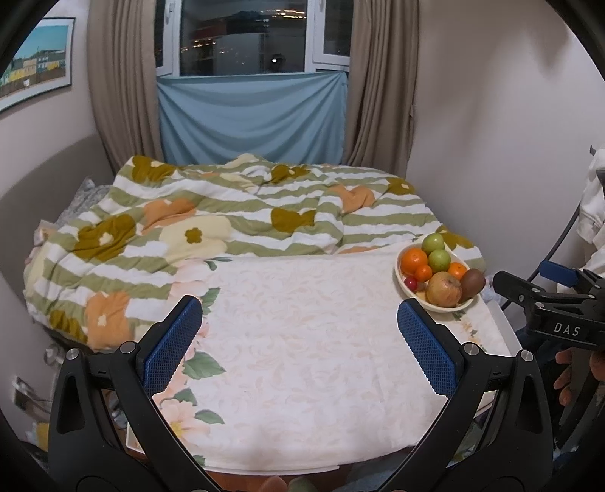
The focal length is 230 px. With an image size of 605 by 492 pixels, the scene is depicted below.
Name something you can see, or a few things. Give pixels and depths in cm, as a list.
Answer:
- worktop (302, 359): 31.4 cm

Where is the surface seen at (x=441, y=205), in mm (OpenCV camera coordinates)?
(786, -146, 1128)

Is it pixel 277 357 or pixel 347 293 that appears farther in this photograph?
pixel 347 293

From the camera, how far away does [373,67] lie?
3.586 feet

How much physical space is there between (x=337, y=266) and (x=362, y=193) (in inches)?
27.09

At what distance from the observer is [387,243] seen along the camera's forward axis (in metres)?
0.773

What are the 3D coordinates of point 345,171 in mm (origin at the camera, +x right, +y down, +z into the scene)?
(266, -365, 1355)

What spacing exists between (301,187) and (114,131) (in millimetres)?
1310

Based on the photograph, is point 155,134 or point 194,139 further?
point 194,139

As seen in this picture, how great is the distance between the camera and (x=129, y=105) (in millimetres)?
989

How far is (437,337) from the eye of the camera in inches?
2.85

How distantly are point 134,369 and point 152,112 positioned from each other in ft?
5.076

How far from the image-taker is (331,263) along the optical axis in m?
0.485

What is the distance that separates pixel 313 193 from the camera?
106.6 cm

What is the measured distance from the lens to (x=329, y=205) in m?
0.925

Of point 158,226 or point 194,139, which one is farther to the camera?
point 194,139

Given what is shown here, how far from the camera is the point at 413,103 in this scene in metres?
1.223

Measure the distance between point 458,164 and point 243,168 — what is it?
45.54 inches
